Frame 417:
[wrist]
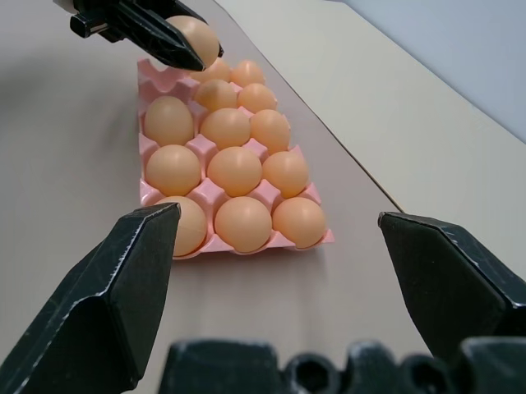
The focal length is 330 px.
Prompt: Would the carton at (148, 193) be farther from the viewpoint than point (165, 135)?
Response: no

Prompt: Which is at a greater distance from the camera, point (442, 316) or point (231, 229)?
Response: point (231, 229)

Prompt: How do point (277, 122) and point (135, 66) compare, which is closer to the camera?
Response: point (277, 122)

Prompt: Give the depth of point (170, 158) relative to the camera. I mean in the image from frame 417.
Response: roughly 22.8 centimetres

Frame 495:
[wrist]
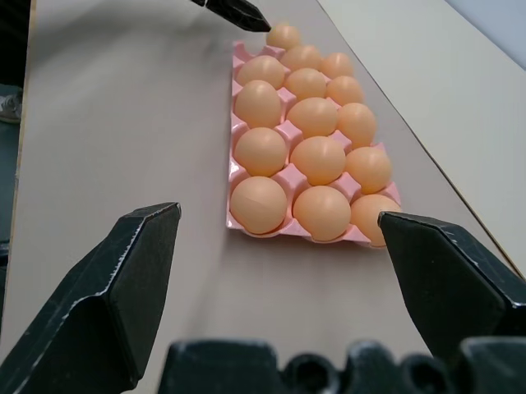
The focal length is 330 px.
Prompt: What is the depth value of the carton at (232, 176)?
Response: roughly 22.9 centimetres

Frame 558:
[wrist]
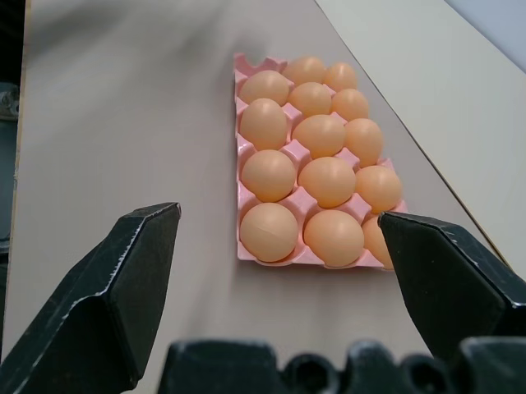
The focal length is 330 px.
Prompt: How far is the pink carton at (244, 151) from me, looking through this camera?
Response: roughly 25.1 centimetres

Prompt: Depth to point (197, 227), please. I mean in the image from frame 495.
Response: roughly 23.4 centimetres

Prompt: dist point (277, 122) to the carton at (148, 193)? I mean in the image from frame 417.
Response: roughly 13.4 centimetres

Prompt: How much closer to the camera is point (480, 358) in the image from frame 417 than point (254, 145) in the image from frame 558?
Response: 21.2 centimetres

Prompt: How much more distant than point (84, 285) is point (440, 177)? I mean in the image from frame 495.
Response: roughly 27.7 centimetres

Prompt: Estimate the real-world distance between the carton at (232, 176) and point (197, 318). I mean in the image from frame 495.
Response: roughly 9.5 centimetres

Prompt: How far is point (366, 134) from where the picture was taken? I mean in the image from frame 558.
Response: roughly 28.2 centimetres

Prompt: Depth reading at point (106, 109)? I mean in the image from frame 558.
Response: roughly 28.6 centimetres

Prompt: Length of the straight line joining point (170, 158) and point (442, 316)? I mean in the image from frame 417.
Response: roughly 19.5 centimetres

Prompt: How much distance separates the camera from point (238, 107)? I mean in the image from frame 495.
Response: roughly 27.1 centimetres

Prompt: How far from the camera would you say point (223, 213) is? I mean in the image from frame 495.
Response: roughly 24.7 centimetres

